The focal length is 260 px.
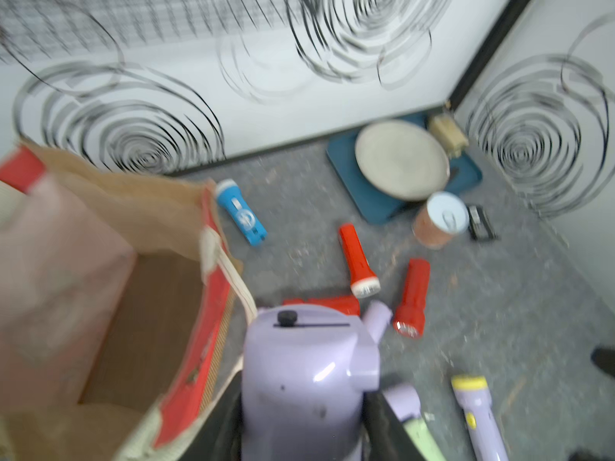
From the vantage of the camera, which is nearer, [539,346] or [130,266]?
[130,266]

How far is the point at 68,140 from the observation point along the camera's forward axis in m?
0.426

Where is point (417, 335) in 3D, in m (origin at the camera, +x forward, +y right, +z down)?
(0.404, 0.171, 0.154)

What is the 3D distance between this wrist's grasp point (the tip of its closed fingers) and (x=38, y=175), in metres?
0.316

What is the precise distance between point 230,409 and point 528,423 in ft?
1.717

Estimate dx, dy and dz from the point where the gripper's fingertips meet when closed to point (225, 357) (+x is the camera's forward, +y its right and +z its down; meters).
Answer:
(0.287, -0.121, 0.127)

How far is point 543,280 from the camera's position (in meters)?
0.494

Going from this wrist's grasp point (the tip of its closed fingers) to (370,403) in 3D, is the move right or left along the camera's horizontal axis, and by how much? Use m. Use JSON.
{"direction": "right", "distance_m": 0.020}

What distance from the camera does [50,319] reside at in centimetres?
29.3

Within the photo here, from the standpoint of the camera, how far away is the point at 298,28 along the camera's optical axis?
16.78 inches

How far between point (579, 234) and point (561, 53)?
1.103ft

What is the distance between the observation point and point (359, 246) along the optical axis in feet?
1.475

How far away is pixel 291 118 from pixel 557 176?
578 mm

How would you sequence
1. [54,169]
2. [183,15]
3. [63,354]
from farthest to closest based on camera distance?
1. [183,15]
2. [63,354]
3. [54,169]

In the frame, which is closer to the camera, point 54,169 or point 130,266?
point 54,169

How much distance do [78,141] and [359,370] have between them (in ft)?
1.873

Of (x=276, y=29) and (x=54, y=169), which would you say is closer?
(x=54, y=169)

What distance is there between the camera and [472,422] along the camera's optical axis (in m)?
0.356

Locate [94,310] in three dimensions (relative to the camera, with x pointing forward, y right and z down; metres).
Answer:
(0.346, -0.292, 0.103)

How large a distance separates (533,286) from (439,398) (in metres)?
0.280

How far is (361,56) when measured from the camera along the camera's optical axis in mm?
511

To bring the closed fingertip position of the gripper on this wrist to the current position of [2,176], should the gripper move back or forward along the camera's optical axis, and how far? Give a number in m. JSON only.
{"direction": "forward", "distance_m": 0.127}

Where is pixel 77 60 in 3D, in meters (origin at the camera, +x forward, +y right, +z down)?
(0.353, -0.319, -0.221)

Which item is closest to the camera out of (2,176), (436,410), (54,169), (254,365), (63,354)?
(254,365)

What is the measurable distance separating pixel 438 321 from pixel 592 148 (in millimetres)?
427

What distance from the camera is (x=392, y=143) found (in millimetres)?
588

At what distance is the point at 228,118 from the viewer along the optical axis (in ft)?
1.675
